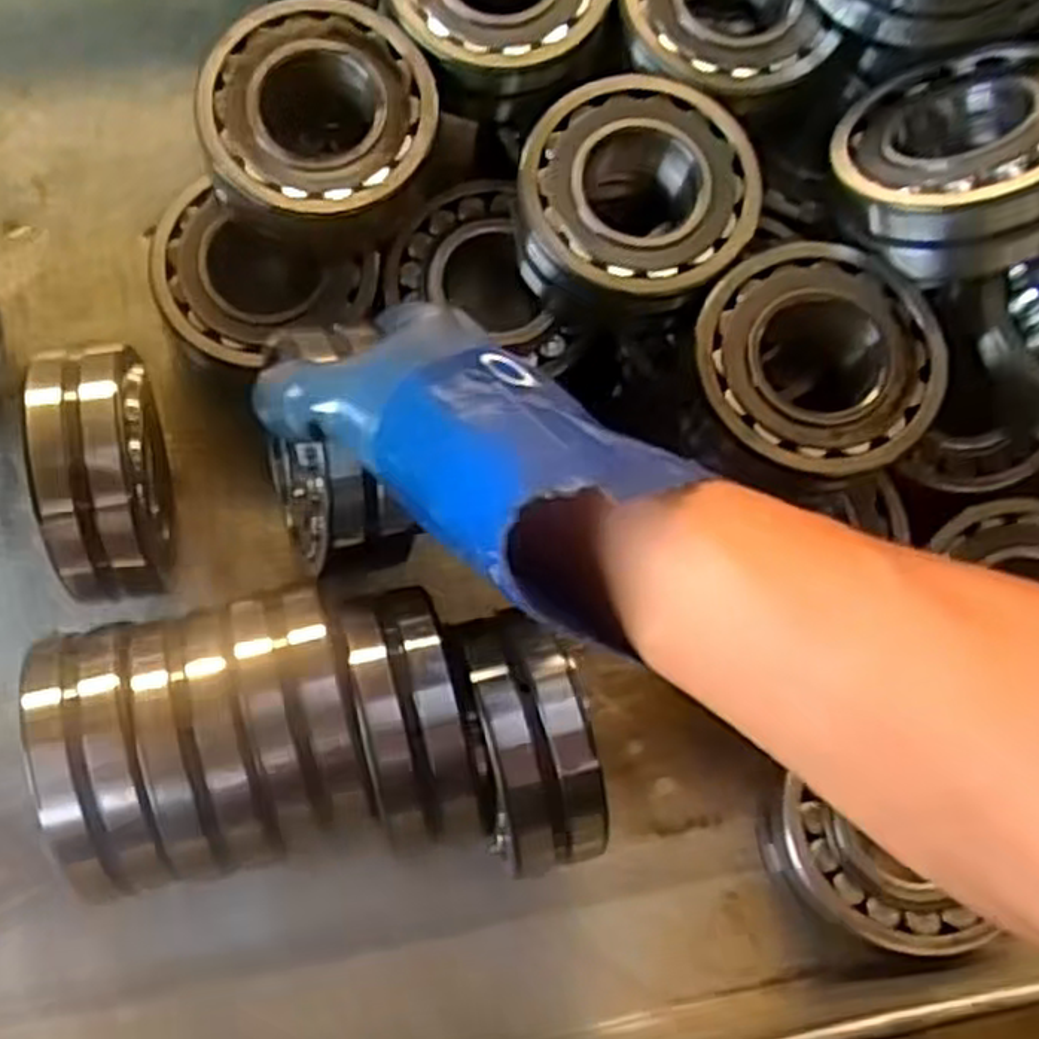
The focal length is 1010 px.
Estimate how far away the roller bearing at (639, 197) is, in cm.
50.5
